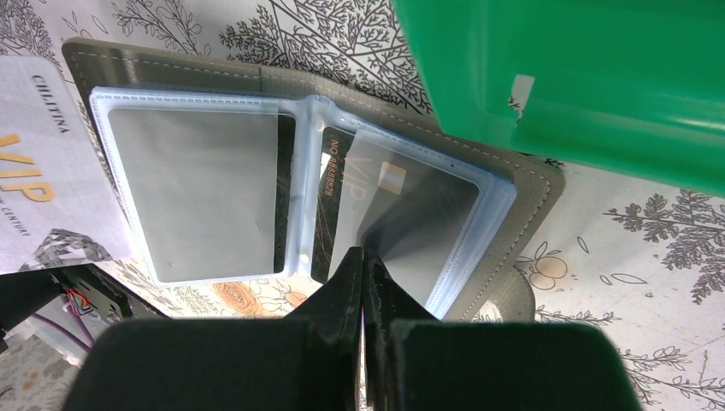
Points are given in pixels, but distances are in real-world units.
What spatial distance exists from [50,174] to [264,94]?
71 mm

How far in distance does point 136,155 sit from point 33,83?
2.9 centimetres

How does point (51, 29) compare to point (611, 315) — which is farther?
point (51, 29)

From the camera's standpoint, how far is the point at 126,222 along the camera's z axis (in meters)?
0.135

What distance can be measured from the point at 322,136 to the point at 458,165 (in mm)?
46

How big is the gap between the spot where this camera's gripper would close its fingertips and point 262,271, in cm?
4.8

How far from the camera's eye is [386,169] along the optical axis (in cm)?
12.1

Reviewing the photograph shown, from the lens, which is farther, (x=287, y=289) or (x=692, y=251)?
(x=287, y=289)

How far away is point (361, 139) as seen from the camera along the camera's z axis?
11.8 cm

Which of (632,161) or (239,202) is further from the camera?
(239,202)

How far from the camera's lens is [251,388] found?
1.17 inches

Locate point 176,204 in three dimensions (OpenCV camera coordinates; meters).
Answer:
(-0.067, -0.002, 0.130)

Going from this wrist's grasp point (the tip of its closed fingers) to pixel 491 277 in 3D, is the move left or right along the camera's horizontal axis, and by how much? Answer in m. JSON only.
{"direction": "right", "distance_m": 0.045}

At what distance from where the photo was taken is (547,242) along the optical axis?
121 millimetres

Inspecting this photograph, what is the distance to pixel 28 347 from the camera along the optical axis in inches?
68.29

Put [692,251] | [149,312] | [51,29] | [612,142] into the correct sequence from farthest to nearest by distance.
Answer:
1. [149,312]
2. [51,29]
3. [692,251]
4. [612,142]

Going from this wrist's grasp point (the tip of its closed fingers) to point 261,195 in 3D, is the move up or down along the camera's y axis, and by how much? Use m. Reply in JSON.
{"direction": "up", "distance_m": 0.023}

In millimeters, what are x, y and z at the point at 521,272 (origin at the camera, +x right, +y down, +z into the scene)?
(55, 22, 131)

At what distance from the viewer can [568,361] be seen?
0.031 meters

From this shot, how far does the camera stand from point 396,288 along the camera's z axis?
10.0cm

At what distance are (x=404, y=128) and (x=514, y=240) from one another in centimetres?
4.9

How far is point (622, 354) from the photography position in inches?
5.29

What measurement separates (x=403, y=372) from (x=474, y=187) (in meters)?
0.086

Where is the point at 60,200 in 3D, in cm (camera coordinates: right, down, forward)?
(-10.1, -0.3, 12.1)

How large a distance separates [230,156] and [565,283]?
12.2 centimetres

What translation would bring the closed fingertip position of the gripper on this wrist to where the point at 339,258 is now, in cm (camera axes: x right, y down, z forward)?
(-1.0, 0.2, 0.9)

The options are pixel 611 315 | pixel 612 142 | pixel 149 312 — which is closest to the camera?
pixel 612 142
